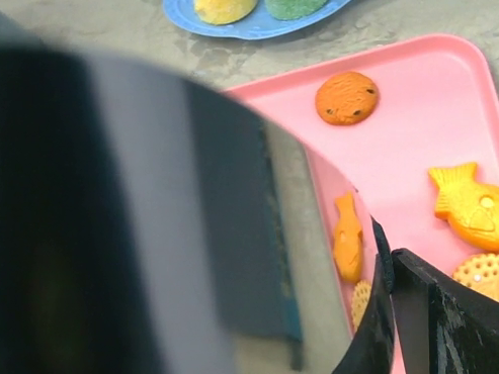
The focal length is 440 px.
Of the fish-shaped cake seen at (x=485, y=216) and the orange cookie seen at (x=348, y=94), the one farther from the camera is the orange cookie.
